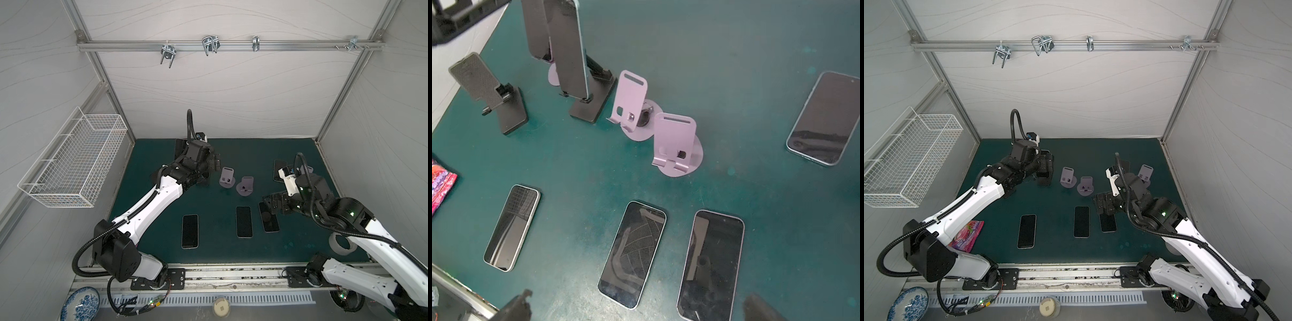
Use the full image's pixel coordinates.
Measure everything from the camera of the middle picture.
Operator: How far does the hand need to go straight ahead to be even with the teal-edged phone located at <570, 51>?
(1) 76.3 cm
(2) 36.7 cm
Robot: 2
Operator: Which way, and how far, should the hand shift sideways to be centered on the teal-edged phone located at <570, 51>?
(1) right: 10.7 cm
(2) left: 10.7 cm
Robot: 2
